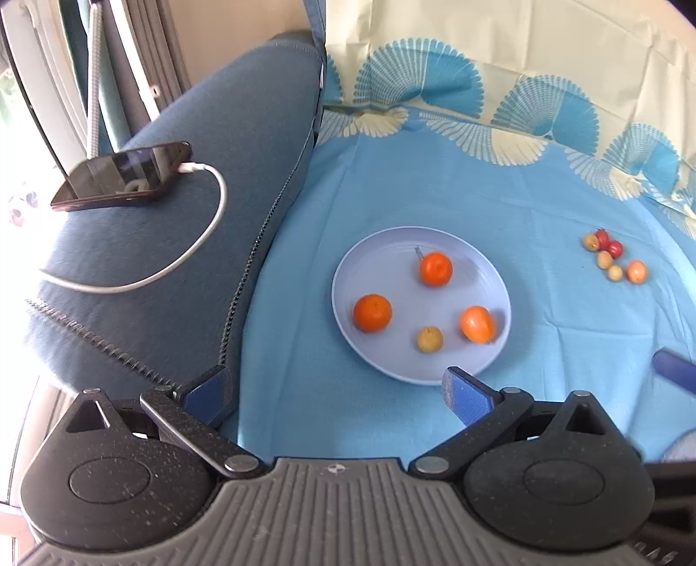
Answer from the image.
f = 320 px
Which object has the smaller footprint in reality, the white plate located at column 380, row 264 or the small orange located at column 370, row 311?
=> the small orange
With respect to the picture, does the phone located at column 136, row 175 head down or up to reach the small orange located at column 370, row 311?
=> down
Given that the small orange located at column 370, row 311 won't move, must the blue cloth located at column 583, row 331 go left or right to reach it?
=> left
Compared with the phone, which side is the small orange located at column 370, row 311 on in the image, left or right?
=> right
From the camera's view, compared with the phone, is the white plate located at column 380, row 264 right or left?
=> right
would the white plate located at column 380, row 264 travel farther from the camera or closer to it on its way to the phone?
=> closer
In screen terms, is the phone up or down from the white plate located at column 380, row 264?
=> up
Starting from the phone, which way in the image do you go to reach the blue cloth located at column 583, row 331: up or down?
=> down
